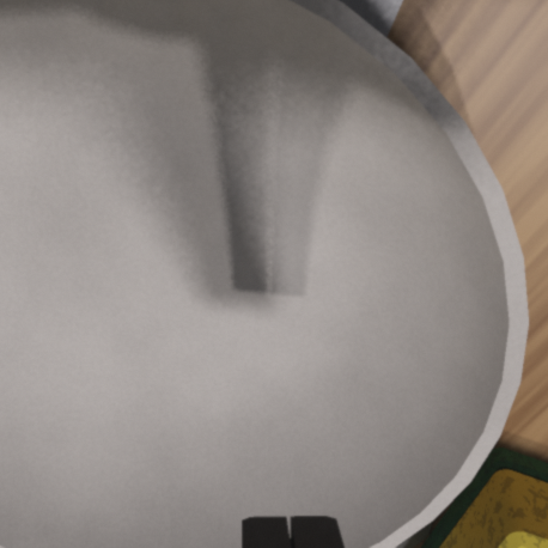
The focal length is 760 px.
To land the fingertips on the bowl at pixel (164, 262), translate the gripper 23 mm to the left, 29 mm up and 51 mm forward.
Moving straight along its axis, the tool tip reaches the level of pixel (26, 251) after 55 mm.
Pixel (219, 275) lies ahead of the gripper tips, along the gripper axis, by 49 mm.
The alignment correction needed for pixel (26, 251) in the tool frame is 53 mm to the left and 31 mm up.
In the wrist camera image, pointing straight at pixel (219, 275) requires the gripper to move up.
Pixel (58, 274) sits 76 mm from the gripper's fingertips.
